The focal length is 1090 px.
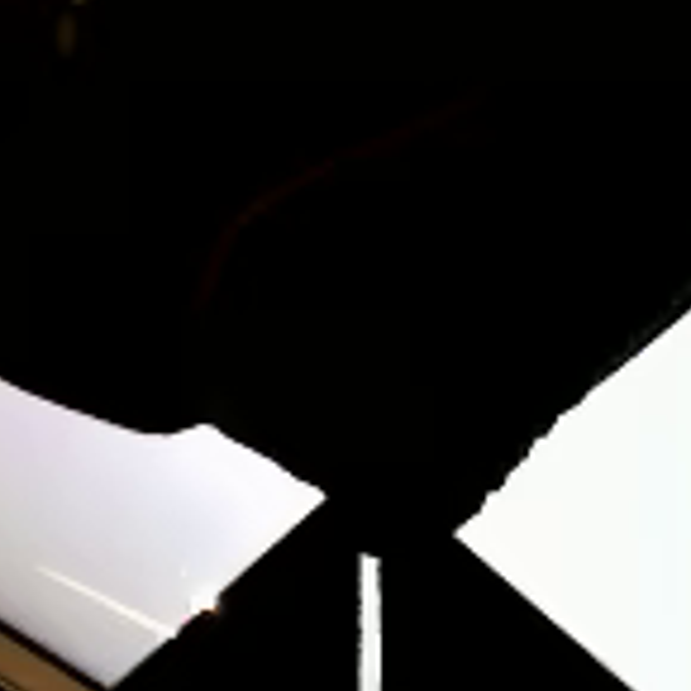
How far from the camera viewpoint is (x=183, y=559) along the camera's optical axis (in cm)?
27.5

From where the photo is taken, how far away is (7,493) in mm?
285

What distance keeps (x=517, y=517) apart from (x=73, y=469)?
112mm

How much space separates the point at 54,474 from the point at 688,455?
0.508ft

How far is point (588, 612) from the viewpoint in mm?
247

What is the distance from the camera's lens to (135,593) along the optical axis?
0.930 ft

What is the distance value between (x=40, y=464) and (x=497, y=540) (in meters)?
0.117

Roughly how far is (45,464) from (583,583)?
0.448ft

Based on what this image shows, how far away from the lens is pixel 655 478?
236 mm

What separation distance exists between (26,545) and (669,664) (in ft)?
0.541

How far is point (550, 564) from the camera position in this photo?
247 mm

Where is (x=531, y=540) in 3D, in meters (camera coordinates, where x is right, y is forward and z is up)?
(0.042, 0.247, -0.044)

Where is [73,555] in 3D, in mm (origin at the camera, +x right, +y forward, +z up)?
(-72, 286, -55)

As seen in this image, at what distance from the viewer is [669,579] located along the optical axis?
0.787ft

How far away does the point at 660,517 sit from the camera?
23.7 cm

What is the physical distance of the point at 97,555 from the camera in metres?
0.284

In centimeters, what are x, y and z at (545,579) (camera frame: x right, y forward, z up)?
(4.5, 24.7, -5.3)

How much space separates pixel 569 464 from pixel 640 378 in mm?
25
